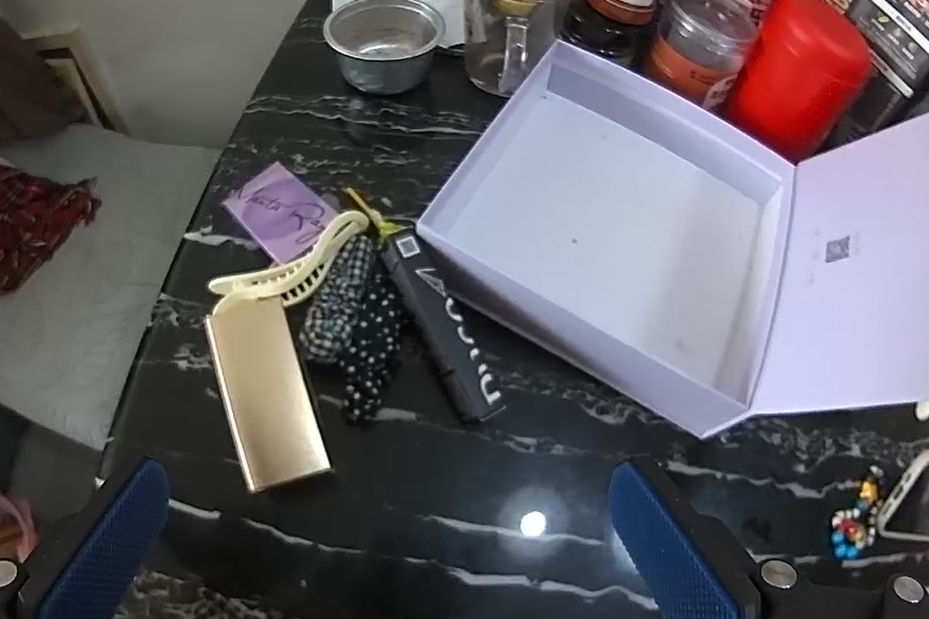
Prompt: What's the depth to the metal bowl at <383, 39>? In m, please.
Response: 0.452 m.

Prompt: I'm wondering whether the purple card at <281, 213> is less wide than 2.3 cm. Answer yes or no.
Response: No.

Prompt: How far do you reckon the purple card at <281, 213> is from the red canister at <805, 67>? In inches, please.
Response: 16.2 in.

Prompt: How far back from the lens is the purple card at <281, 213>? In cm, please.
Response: 34.8 cm.

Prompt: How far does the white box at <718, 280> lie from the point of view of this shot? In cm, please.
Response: 34.2 cm.

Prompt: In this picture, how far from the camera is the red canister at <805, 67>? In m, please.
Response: 0.291 m.

